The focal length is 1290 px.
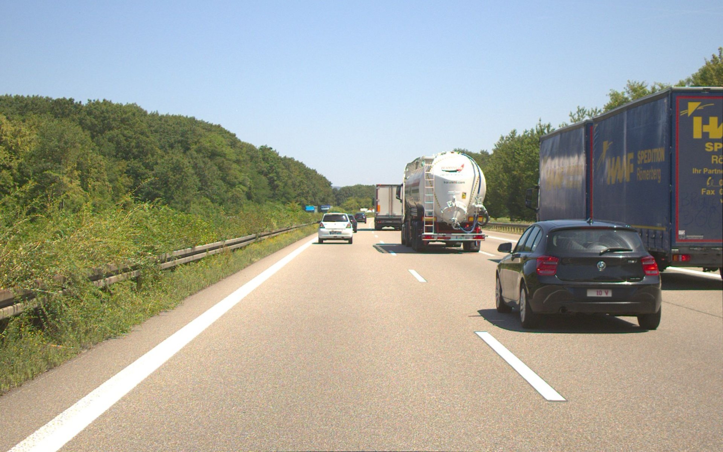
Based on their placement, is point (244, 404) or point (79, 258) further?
point (79, 258)

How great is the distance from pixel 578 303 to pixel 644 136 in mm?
14358

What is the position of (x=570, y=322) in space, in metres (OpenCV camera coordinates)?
(2.47, 1.17, 15.11)

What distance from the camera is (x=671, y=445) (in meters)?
8.46

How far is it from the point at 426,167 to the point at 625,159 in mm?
25701

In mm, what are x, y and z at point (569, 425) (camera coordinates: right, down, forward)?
(1522, 1464, 9312)

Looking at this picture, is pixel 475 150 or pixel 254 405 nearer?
pixel 254 405

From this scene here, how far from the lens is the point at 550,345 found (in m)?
15.0

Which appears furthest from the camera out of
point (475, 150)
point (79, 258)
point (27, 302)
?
point (475, 150)

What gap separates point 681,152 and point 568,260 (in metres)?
11.2

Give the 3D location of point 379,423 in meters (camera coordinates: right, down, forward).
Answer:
(0.14, 1.45, 9.36)

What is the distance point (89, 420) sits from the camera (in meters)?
9.76

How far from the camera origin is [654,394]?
10.8 m

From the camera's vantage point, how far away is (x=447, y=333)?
53.3 ft

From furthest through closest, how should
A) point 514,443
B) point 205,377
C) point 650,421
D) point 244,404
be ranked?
point 205,377 → point 244,404 → point 650,421 → point 514,443

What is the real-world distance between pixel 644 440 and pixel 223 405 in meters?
3.35

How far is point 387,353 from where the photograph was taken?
14.0 metres

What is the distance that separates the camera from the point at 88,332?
14793mm

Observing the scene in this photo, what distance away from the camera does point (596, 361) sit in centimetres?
1335

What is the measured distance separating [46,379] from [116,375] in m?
0.65

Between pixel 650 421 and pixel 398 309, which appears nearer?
pixel 650 421

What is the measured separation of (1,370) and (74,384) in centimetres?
66

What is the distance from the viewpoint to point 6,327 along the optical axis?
13.3m
